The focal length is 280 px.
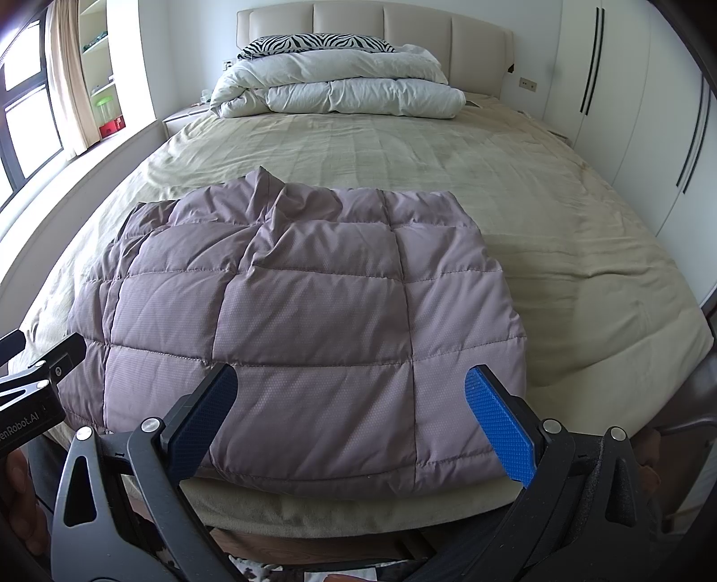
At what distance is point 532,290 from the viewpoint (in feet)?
1.109

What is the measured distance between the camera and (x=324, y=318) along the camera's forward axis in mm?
193

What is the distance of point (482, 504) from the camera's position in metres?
0.172

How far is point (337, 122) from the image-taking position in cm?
78.5

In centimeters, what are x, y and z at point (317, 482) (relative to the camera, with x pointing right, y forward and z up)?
(-2.2, 15.0, -12.8)

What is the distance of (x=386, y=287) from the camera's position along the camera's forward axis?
0.715ft

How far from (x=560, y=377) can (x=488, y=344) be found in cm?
17.2

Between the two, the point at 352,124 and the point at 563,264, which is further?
the point at 352,124

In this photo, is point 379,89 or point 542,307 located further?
point 379,89

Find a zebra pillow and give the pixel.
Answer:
(313, 43)

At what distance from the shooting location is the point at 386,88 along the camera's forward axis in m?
0.793

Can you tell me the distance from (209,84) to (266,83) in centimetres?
137.2

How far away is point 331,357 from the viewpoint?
0.183m

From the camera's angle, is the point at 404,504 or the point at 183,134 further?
the point at 183,134

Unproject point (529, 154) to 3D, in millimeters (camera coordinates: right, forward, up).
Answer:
(592, 704, 447)

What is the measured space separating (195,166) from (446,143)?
27.00 inches

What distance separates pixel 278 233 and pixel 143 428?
19.4cm

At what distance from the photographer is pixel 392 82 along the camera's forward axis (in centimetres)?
78.8
